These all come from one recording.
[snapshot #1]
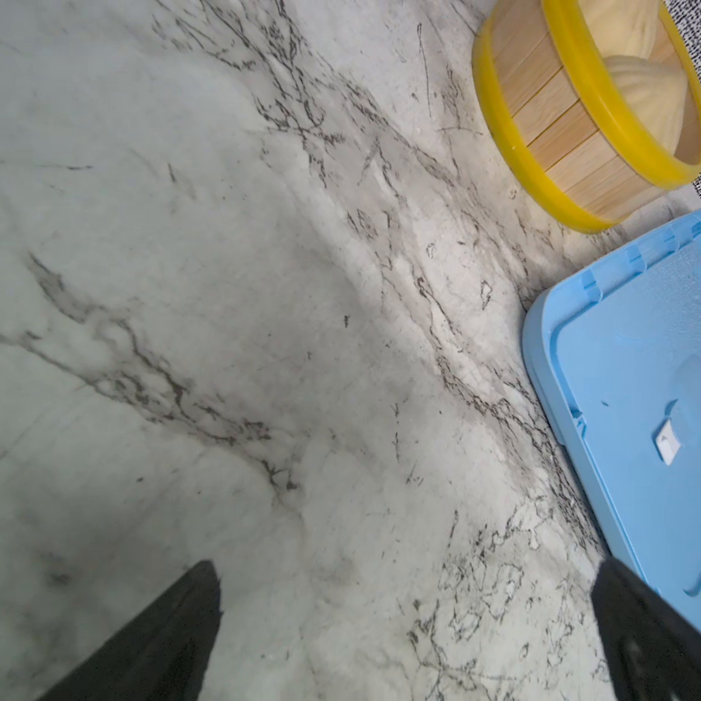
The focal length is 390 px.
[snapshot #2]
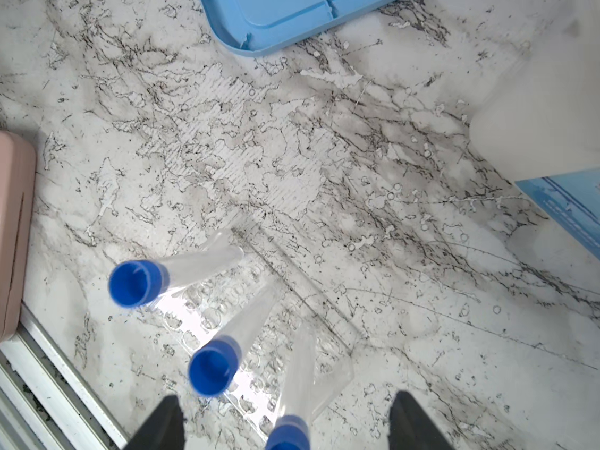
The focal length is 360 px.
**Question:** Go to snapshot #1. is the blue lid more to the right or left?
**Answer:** Right.

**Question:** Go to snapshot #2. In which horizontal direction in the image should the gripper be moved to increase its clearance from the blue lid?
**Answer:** Right.

